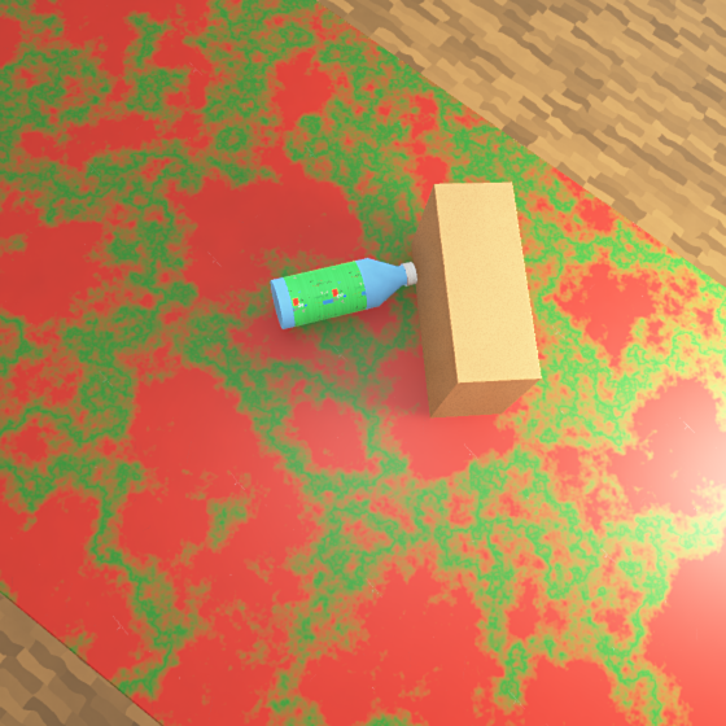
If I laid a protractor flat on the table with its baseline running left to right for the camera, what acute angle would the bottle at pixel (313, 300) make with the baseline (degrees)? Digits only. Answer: 16
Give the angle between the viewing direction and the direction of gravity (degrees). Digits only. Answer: 18
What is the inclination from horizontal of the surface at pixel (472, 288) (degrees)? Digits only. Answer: 0
